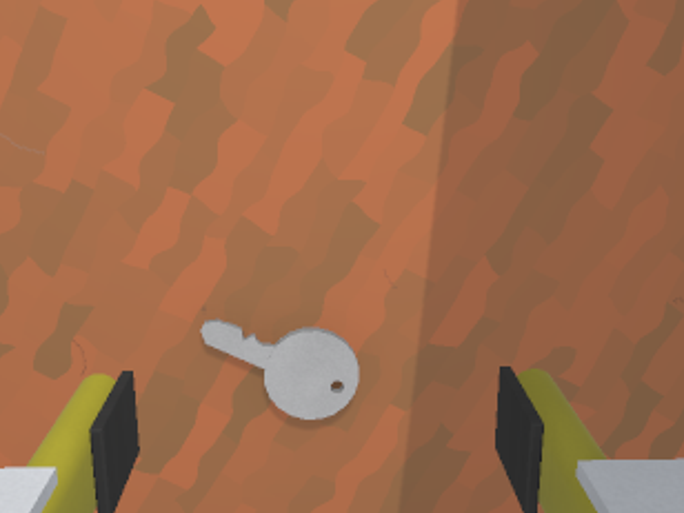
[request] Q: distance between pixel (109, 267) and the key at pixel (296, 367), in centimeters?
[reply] Just about 6.1 cm.
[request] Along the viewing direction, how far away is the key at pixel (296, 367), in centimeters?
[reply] About 20.4 cm.
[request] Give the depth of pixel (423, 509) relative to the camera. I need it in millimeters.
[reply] It's about 223 mm away.
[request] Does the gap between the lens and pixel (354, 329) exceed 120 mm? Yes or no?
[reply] Yes
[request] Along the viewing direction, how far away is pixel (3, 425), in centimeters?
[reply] Somewhere near 20.5 cm.
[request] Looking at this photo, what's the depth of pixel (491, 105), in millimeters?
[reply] About 189 mm.
